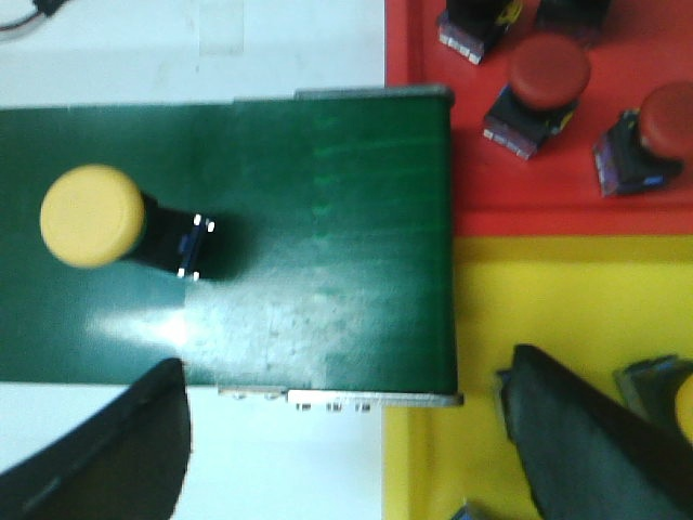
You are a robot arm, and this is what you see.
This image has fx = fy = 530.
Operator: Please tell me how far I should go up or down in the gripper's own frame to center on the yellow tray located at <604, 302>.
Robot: The gripper's vertical error to the yellow tray located at <604, 302>, expressed in its own frame, is 6.5 centimetres down.
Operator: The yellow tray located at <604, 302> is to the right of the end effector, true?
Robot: Yes.
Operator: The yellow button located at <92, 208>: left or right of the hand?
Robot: The yellow button located at <92, 208>? left.
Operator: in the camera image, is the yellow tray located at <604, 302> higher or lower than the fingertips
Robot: In the camera image, the yellow tray located at <604, 302> appears higher than the fingertips.
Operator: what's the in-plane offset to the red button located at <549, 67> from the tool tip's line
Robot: 9.3 centimetres right and 6.1 centimetres up, then it's aligned.
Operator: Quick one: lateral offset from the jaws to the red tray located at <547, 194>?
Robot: 11.5 centimetres right, roughly.
